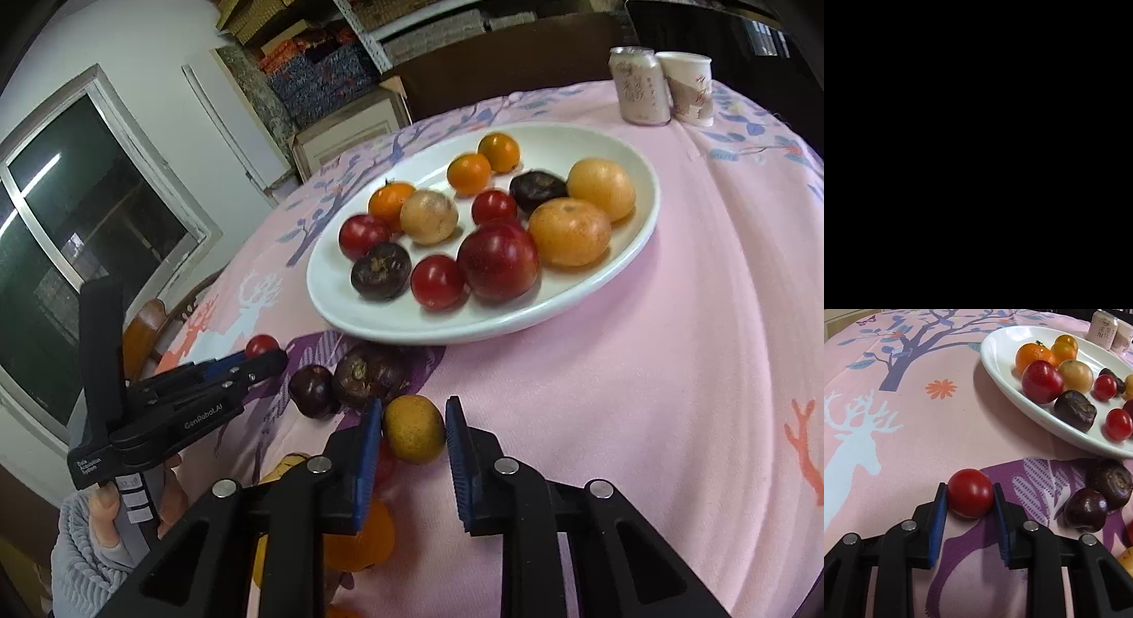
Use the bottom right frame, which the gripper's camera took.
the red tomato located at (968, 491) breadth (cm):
2.6
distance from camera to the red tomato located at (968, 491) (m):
0.106
